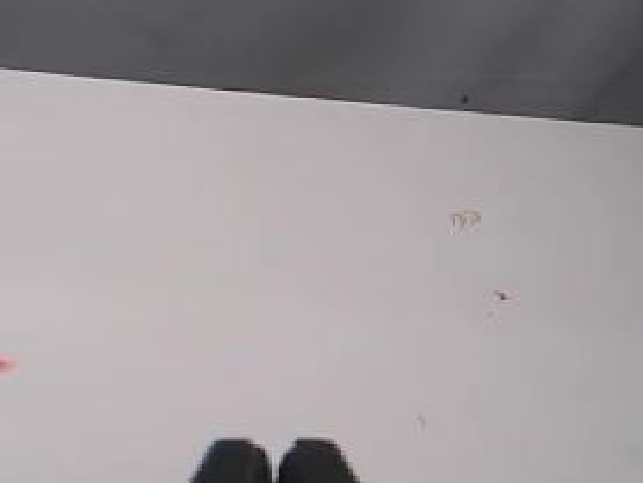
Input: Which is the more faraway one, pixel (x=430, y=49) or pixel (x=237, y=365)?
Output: pixel (x=430, y=49)
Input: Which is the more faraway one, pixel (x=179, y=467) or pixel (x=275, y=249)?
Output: pixel (x=275, y=249)
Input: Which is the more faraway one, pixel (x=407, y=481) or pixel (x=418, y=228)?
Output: pixel (x=418, y=228)
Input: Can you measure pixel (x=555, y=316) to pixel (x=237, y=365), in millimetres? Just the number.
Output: 151
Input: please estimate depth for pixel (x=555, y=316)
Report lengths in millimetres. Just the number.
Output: 521
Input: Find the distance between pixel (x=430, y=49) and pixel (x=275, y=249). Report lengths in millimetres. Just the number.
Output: 473
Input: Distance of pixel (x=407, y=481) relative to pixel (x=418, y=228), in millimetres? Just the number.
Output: 187
